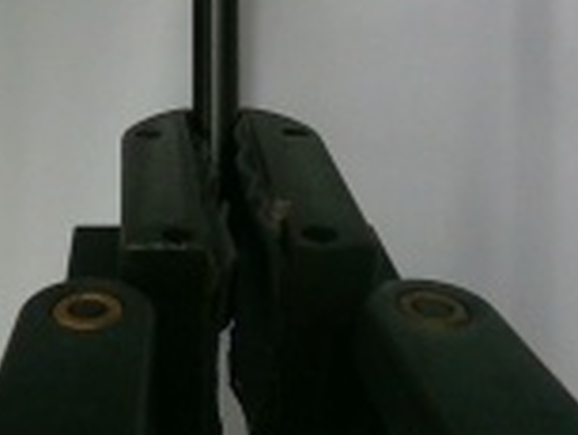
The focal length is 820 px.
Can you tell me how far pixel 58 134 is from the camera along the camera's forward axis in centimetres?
19.0

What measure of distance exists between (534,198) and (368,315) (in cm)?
8.3

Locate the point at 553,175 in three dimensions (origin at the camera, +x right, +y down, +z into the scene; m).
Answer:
(0.045, -0.008, 0.152)

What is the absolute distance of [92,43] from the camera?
7.51 inches

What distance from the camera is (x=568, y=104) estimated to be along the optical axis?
0.502 ft

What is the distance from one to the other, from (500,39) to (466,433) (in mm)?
110

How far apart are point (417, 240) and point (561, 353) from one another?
0.03m

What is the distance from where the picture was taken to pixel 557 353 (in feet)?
0.49

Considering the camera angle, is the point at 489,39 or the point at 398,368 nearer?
the point at 398,368

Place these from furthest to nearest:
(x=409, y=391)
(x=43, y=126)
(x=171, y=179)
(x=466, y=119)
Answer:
(x=43, y=126) → (x=466, y=119) → (x=171, y=179) → (x=409, y=391)

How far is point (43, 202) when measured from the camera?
0.19 meters

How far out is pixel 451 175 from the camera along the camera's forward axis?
158 millimetres

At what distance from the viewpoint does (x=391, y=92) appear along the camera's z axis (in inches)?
6.46

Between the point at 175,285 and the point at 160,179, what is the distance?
0.64 inches

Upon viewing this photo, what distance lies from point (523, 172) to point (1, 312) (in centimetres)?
11.8

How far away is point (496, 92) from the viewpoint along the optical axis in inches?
6.20

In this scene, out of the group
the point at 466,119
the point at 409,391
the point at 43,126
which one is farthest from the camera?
the point at 43,126

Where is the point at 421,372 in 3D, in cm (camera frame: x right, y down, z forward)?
(1.0, 1.2, 7.0)

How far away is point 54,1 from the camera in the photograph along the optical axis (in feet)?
0.65

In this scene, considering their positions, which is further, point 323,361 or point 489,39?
point 489,39

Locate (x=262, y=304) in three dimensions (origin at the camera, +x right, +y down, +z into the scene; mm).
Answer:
(-3, 9, 87)

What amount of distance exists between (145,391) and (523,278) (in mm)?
101

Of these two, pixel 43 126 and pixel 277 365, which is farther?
pixel 43 126
